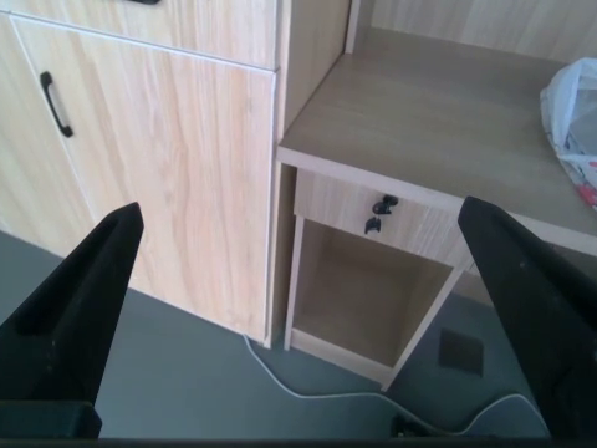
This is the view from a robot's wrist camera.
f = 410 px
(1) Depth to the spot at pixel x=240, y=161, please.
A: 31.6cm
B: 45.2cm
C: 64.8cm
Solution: C
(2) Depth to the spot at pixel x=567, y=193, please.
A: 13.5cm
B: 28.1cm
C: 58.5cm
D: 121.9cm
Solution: C
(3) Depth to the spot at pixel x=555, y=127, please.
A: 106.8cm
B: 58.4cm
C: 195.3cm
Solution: B
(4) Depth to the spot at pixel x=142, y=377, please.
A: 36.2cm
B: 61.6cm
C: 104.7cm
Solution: C
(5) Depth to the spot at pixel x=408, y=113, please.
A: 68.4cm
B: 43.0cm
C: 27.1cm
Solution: A
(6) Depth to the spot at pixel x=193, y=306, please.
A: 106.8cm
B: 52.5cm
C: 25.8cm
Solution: A
